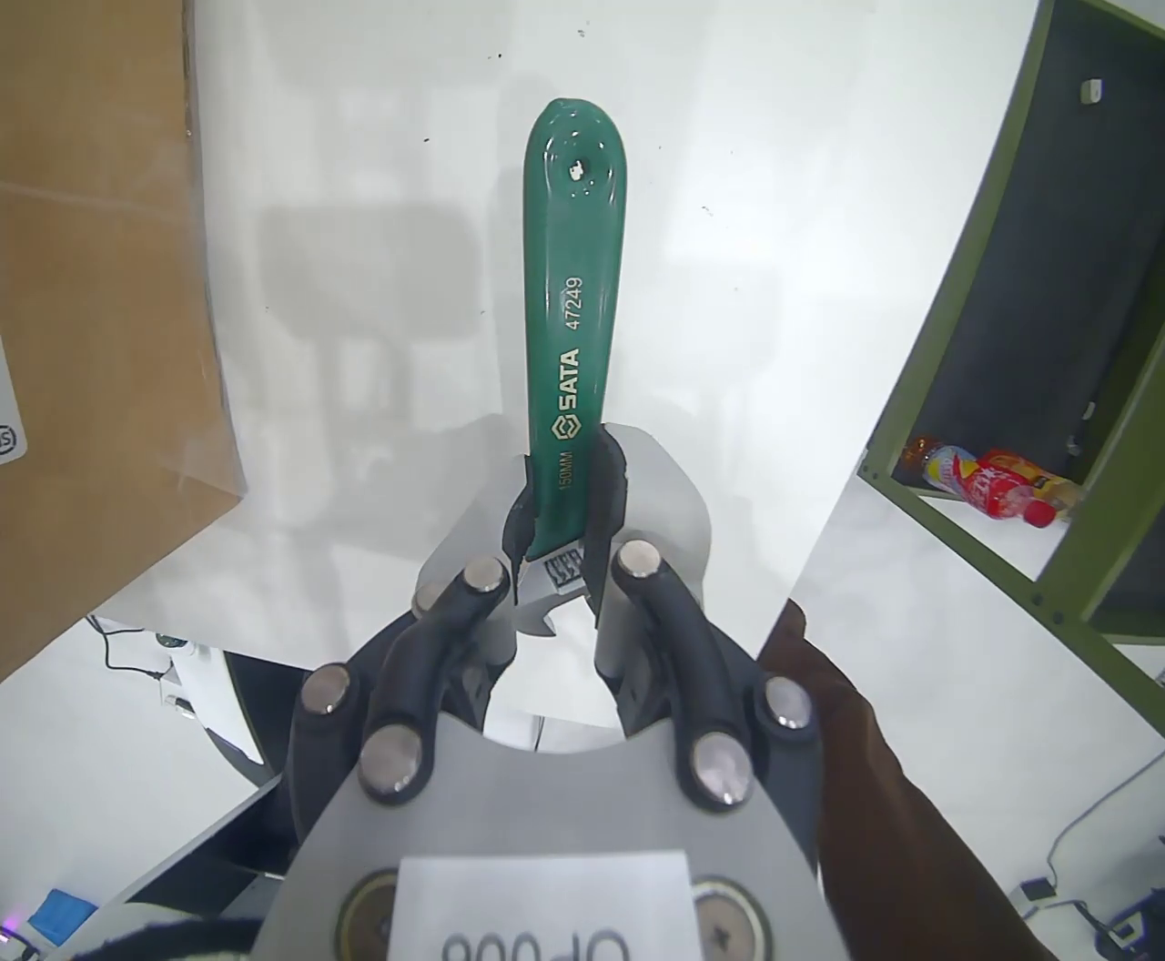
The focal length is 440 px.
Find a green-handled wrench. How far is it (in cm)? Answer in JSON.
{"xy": [575, 271], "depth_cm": 9.9}
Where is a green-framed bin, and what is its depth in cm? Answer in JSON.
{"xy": [1003, 319], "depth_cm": 55.2}
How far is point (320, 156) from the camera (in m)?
0.130
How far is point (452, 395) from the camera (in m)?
0.159
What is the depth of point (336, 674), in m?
0.072
